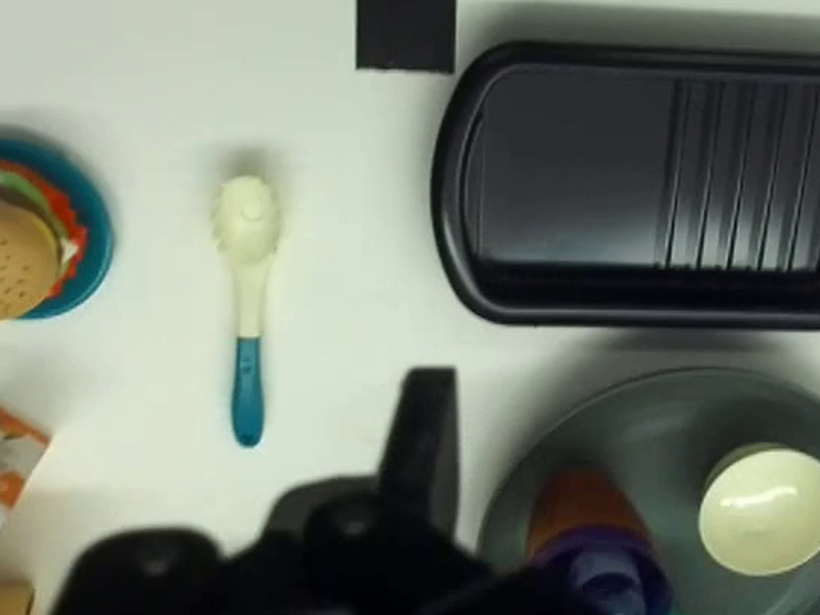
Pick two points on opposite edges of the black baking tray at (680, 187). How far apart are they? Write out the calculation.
Physical span ≈ 14.8 cm
Edges: (673, 325), (679, 51)
Apparent span = √((679 − 673)² + (325 − 51)²) = 274 px
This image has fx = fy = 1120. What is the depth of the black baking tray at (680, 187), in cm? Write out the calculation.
Depth = focal length × physical span ÷ apparent span = 1120 × 14.8 ÷ 274 = 60.5 cm
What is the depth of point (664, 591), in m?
0.577
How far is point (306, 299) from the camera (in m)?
0.613
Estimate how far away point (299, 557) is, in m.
0.114
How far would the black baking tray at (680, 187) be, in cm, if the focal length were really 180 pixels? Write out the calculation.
Depth = focal length × physical span ÷ apparent span = 180 × 14.8 ÷ 274 = 9.7 cm
